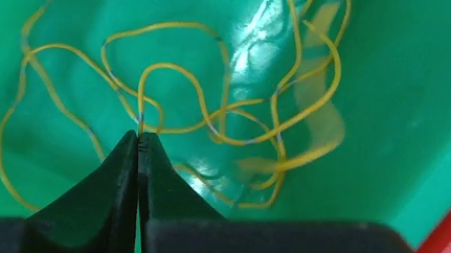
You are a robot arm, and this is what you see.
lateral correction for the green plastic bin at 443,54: 0.069 meters to the right
